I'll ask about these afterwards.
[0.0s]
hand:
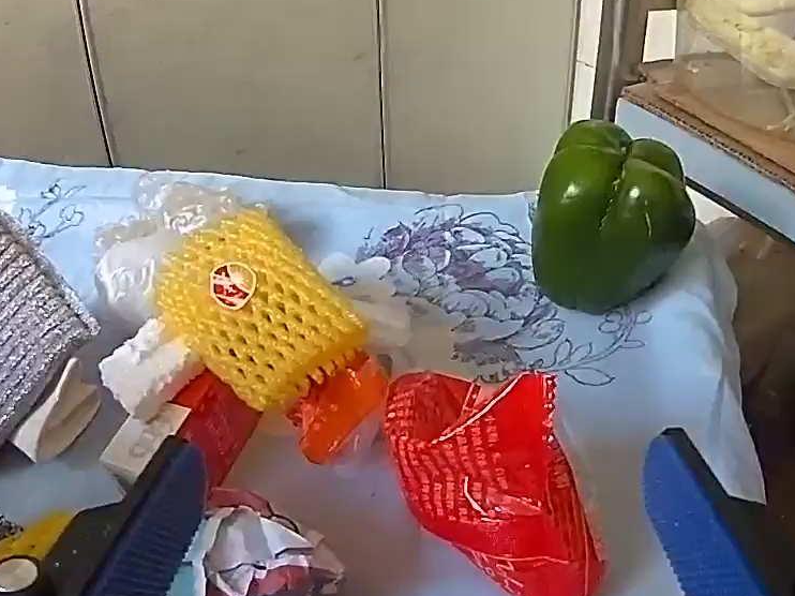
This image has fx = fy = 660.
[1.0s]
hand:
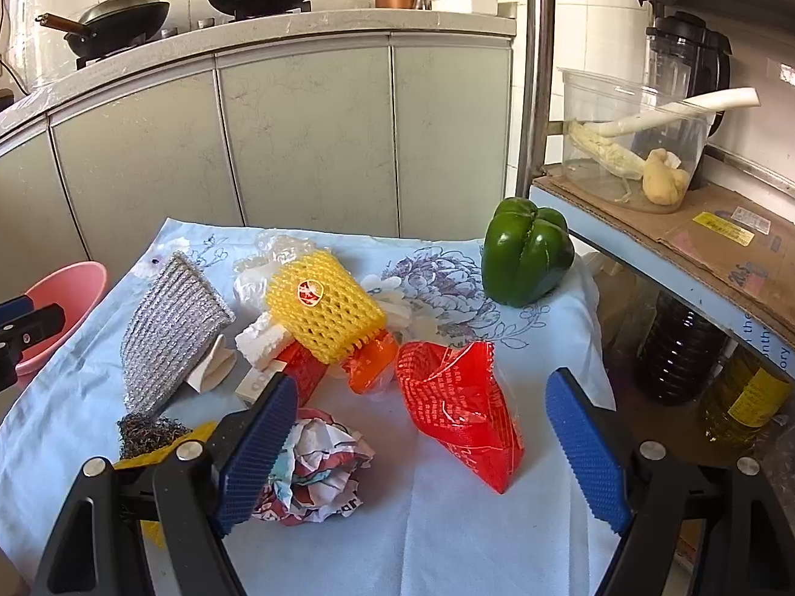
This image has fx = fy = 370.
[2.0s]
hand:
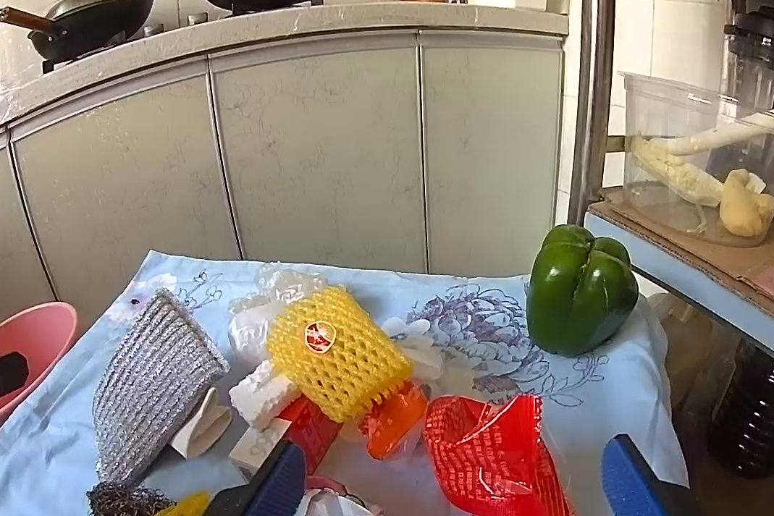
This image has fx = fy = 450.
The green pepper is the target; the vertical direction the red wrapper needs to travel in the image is up.
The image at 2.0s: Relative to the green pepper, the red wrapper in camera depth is closer.
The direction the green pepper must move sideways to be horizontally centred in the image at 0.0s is left.
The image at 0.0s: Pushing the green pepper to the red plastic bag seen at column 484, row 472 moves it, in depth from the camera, closer
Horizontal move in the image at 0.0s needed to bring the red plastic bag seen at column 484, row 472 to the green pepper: right.
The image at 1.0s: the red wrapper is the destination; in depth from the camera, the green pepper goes closer
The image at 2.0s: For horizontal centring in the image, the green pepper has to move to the left.
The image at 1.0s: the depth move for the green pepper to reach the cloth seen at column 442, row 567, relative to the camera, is closer
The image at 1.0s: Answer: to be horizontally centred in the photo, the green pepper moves left.
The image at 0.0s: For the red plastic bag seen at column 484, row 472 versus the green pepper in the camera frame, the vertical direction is down.
